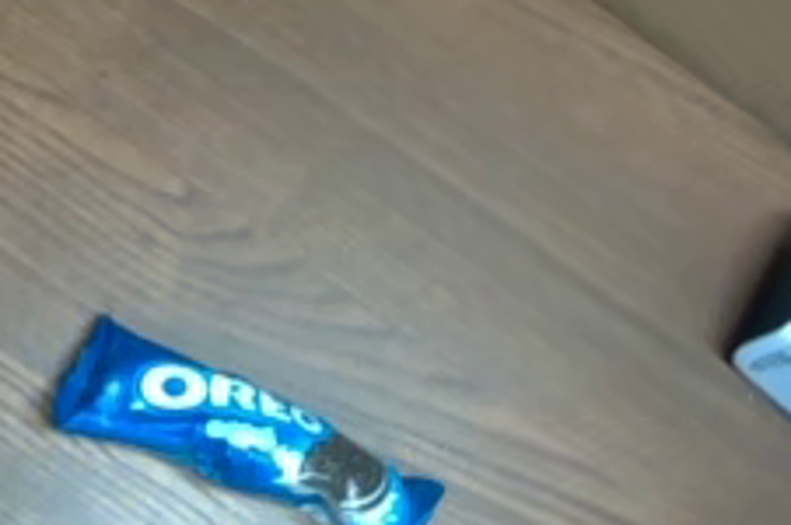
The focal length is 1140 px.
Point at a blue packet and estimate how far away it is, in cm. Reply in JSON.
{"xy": [152, 400], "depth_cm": 51.6}
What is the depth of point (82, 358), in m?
0.528
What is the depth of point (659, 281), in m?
0.656
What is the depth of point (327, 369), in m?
0.580
